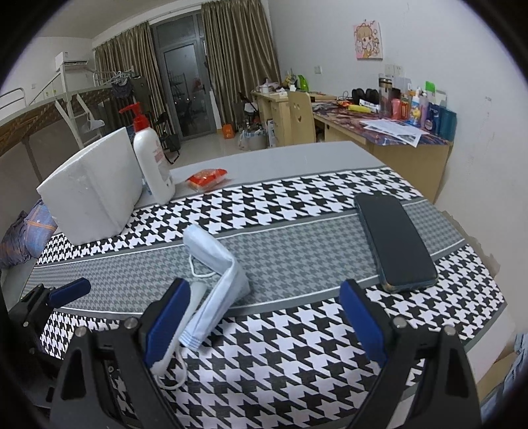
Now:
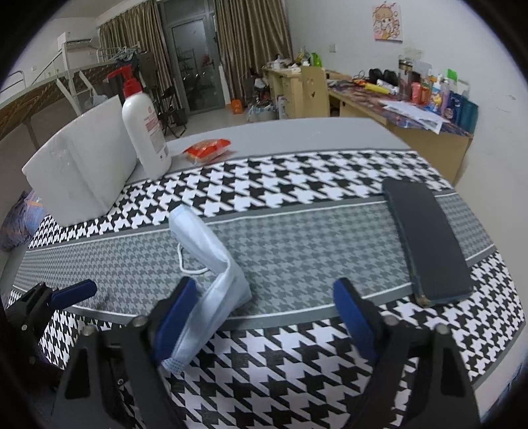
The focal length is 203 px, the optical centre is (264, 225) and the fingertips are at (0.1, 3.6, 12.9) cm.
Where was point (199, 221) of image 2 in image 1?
[209, 235]
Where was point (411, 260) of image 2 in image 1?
[376, 257]
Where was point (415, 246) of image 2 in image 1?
[380, 246]
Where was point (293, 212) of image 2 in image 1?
[280, 227]
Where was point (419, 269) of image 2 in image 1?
[382, 263]
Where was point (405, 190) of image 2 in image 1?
[374, 203]
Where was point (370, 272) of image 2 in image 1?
[342, 269]
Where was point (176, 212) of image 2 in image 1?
[189, 229]
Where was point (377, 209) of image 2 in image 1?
[349, 220]
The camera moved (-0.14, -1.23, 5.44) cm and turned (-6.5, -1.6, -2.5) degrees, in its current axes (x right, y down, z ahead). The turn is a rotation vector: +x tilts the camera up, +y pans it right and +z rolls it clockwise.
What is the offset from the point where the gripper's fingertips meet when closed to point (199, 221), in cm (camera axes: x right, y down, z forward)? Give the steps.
Match in image 1: (209, 235)
Lens distortion: small
With the camera's turn undone = (209, 235) rotated by (6.5, 1.6, 2.5) degrees = (215, 210)
Disparity in x = 215 - 199 = 16 px
Pixels from centre = 215 - 264 = -49 px
Depth = (focal length * move right - pixels from centre * move ahead) / disparity = (203 * (-0.14) - (-49) * 5.44) / 16 = (-28.42 - (-266.56)) / 16 = 238.14 / 16 = 14.9 cm
Right of the camera = (x - centre x) * depth / focal length = (199 - 264) * 14.9 / 203 = -4.8 cm
Down from the camera = (y - centre y) * depth / focal length = (221 - 225) * 14.9 / 203 = -0.3 cm
From the fingertips = (right, down, depth) - fingertips = (-4.8, -0.3, 14.9) - (0.1, 3.6, 12.9) = (-4.9, -3.9, 2.0) cm
If I closed now, would that point be between the fingertips? no
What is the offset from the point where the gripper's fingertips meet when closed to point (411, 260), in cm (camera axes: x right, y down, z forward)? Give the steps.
Match in image 1: (376, 257)
Lens distortion: too large to triangulate
Depth ≈ 14.0 cm
Right of the camera ≈ 12.8 cm
Down from the camera ≈ 3.1 cm
From the fingertips = (right, down, depth) - fingertips = (12.8, 3.1, 14.0) - (0.1, 3.6, 12.9) = (12.7, -0.5, 1.1) cm
If I closed now, would that point be between the fingertips? no
